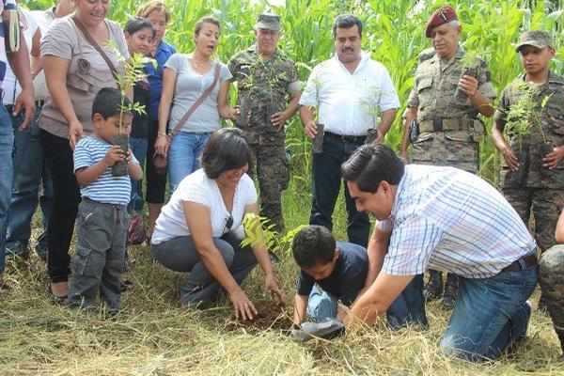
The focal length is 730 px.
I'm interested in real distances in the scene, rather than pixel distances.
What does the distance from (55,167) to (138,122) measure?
35.5 inches

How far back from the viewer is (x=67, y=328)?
3.67 m

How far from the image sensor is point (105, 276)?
4145mm

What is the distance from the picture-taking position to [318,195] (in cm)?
543

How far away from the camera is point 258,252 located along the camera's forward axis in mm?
4266

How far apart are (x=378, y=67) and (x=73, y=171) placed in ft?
8.24

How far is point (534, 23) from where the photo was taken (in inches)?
259

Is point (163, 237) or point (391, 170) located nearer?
point (391, 170)

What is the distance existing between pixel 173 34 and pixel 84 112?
134 inches

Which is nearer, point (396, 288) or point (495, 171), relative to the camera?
point (396, 288)

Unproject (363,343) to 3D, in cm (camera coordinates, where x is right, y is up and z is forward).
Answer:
(36, -68, 321)

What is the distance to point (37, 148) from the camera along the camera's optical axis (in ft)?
15.4

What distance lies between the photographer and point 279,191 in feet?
18.7

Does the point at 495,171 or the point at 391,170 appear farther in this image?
the point at 495,171

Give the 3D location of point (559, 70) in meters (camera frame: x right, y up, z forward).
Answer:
(2.35, 0.99, 6.19)

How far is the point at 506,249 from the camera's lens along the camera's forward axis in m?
3.40

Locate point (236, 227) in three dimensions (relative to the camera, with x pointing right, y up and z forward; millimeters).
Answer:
(-273, -239, 4391)

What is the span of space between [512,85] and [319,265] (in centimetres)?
220

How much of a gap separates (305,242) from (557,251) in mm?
1190

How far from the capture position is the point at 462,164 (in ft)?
16.3

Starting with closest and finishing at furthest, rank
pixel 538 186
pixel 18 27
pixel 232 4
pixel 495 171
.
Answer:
pixel 18 27 → pixel 538 186 → pixel 495 171 → pixel 232 4

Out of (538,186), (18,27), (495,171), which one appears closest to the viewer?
(18,27)

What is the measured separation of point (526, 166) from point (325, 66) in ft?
5.52
